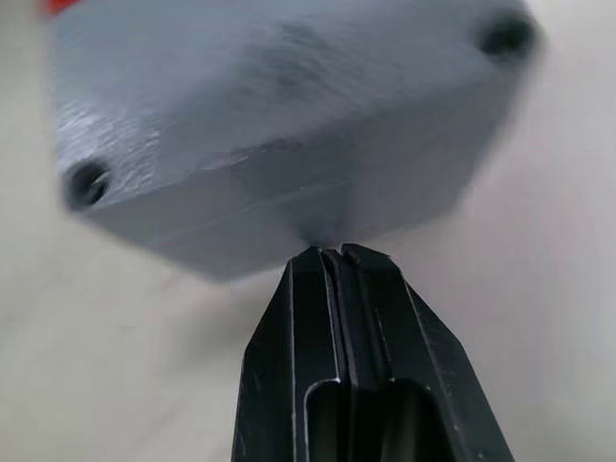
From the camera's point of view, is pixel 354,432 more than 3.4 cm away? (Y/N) Y
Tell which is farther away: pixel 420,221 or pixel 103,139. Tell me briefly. Pixel 420,221 is further away.
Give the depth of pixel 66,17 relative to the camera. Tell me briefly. Roughly 7 cm.
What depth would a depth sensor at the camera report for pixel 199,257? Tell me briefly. Looks like 8 cm.
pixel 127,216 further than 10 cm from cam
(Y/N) N
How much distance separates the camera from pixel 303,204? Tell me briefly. Looks like 7 cm.
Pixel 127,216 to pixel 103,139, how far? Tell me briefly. They're about 1 cm apart.
